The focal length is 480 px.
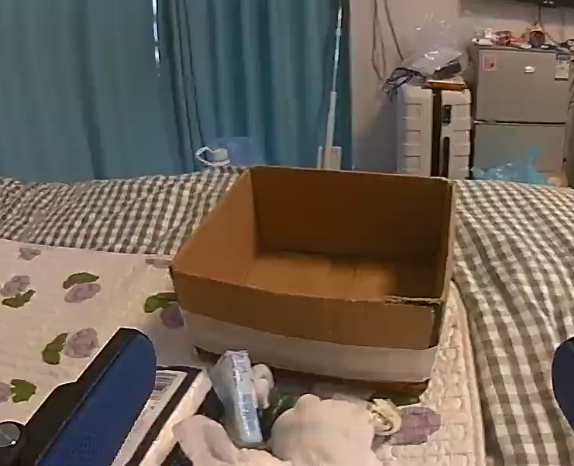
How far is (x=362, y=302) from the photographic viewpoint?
1.052 feet

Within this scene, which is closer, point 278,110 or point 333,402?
point 333,402

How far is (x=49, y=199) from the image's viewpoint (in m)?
0.77

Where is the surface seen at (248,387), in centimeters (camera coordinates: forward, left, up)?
(32.4, 2.9, -10.8)

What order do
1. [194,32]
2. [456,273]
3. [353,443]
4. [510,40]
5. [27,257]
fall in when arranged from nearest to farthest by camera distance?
1. [353,443]
2. [456,273]
3. [27,257]
4. [510,40]
5. [194,32]

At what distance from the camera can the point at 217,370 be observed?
13.35 inches

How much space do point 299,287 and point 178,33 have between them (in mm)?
1991

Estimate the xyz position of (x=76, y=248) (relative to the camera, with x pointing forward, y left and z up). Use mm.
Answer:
(605, 287, -25)

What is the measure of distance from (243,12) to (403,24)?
0.74 m

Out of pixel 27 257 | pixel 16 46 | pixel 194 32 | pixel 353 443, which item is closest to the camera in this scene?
pixel 353 443

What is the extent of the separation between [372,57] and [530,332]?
1868 millimetres

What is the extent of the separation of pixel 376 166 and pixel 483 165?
0.60 m

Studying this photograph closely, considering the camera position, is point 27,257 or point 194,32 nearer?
point 27,257

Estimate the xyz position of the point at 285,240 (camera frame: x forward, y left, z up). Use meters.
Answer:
(0.536, 0.002, -0.008)

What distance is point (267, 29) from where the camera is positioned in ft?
6.85

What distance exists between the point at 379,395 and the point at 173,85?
2137mm

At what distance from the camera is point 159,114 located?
7.178 feet

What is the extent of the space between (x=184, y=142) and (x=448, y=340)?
2.12m

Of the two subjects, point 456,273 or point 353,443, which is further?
point 456,273

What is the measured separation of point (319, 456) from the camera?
10.67 inches

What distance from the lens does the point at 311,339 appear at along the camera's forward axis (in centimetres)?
35.1

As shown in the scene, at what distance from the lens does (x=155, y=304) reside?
1.613 feet

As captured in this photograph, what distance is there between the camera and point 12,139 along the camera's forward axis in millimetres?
1296
